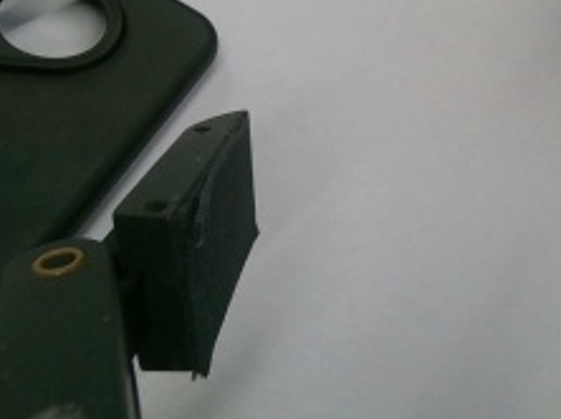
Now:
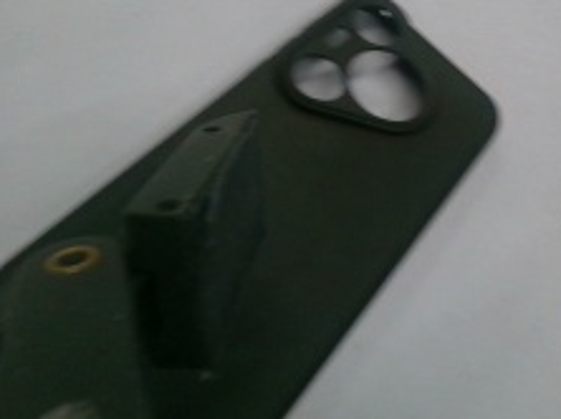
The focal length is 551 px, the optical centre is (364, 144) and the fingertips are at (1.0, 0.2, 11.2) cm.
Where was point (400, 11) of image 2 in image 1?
out of view
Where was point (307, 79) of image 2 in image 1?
out of view
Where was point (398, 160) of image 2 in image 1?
[72, 99]
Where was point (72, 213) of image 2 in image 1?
out of view
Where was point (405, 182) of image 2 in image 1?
[82, 123]
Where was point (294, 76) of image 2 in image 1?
out of view
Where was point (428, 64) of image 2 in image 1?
out of view
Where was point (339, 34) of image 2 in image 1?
out of view
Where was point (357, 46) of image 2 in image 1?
out of view
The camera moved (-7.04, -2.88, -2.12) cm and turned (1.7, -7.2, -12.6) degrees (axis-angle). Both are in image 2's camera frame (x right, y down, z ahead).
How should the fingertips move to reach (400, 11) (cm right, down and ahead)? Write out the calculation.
Match in image 1: out of view, so can't triangulate
Estimated depth ≈ 21.3 cm
Right of the camera = (x − centre x) × depth ÷ focal length = (400 − 364) × 21.3 ÷ 551 = 1.4 cm
Down from the camera = (y − centre y) × depth ÷ focal length = (11 − 144) × 21.3 ÷ 551 = -5.1 cm
From the fingertips = (right, down, depth) − fingertips = (1.4, -5.1, 21.3) − (1.0, 0.2, 11.2) = (0.4, -5.3, 10.1) cm
Between the fingers? no
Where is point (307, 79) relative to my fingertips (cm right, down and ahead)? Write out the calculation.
Match in image 1: out of view, so can't triangulate
Estimated depth ≈ 19.1 cm
Right of the camera = (x − centre x) × depth ÷ focal length = (307 − 364) × 19.1 ÷ 551 = -2.0 cm
Down from the camera = (y − centre y) × depth ÷ focal length = (79 − 144) × 19.1 ÷ 551 = -2.3 cm
From the fingertips = (right, down, depth) − fingertips = (-2.0, -2.3, 19.1) − (1.0, 0.2, 11.2) = (-3.0, -2.5, 7.9) cm
Between the fingers? no
